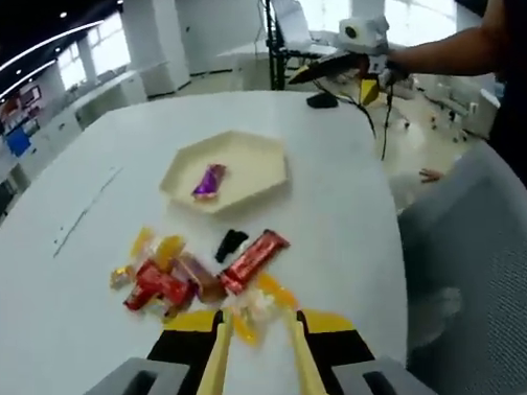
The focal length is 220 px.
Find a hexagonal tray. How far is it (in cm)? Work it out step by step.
Pixel: (253, 158)
Edge pixels: (165, 193), (282, 147)
Apparent span = √((282 − 165)² + (193 − 147)²) = 126 px
Real span ≈ 21.5 cm
Depth = focal length × real span / apparent span = 220 × 21.5 / 126 = 37.5 cm
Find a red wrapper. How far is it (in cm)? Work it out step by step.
Pixel: (265, 248)
Edge pixels: (226, 287), (279, 235)
Apparent span = √((279 − 226)² + (287 − 235)²) = 74 px
Real span ≈ 9.0 cm
Depth = focal length × real span / apparent span = 220 × 9.0 / 74 = 26.8 cm
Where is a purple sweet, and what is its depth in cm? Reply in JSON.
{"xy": [206, 190], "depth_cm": 32.8}
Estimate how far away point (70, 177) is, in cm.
47.8
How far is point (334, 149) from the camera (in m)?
0.41
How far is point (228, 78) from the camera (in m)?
3.62
